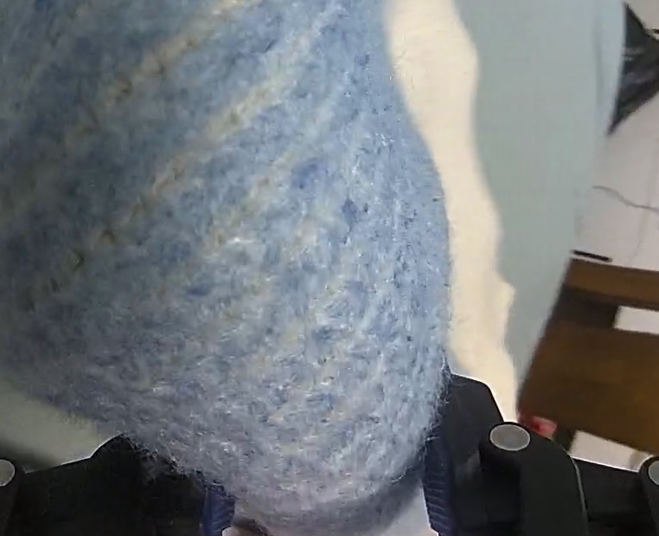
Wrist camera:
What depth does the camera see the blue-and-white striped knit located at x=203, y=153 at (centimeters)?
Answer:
Depth: 4.5 cm.
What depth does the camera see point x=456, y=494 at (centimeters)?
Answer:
Depth: 7.3 cm.
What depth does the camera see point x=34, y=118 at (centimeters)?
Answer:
Depth: 4.3 cm.
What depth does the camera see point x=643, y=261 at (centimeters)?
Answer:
Depth: 123.0 cm.
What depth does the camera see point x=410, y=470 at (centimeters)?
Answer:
Depth: 8.5 cm.
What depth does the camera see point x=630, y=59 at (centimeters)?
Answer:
Depth: 115.0 cm.
